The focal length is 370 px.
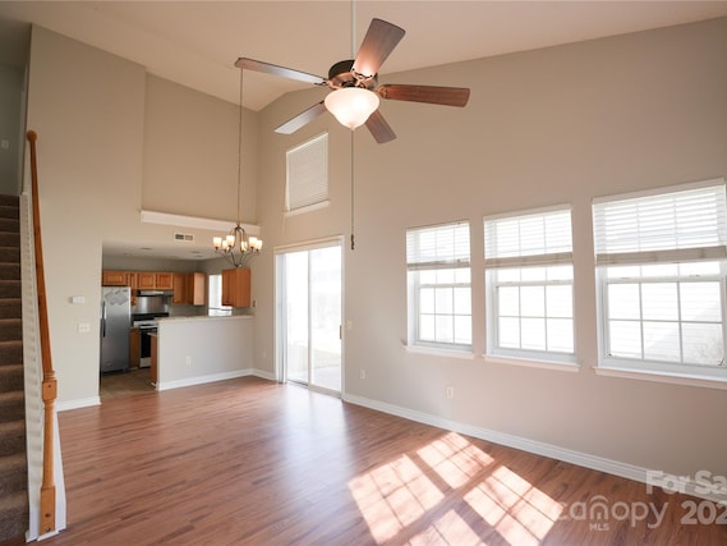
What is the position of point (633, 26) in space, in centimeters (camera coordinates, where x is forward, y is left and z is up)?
(294, -218, 199)

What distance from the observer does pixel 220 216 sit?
6.64 meters

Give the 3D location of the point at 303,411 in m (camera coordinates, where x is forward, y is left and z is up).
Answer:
(4.82, 0.78, -1.80)

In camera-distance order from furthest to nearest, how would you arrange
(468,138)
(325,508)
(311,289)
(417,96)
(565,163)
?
(311,289), (468,138), (565,163), (325,508), (417,96)

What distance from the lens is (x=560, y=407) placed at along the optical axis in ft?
11.0

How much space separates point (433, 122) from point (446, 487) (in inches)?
147

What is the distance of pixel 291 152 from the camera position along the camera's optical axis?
6.36 meters

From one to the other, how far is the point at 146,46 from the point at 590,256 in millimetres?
6133

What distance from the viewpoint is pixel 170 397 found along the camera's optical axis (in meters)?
5.52

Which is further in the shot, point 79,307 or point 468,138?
point 79,307

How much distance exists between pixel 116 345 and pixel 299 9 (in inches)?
261

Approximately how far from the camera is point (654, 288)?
2991 millimetres

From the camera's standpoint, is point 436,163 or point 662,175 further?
point 436,163

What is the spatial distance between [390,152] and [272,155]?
2.90 metres

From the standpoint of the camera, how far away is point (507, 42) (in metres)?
3.51

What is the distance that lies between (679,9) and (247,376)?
7.22 m

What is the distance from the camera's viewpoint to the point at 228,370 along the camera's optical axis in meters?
6.73

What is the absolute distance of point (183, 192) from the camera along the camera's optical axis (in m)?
6.23

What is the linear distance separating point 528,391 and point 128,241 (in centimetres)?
580

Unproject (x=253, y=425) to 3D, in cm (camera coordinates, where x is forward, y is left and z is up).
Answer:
(433, 128, -177)

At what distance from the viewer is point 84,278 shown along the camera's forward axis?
5.10 meters

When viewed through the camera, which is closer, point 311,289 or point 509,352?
point 509,352

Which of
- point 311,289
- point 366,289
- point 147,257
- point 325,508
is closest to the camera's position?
point 325,508
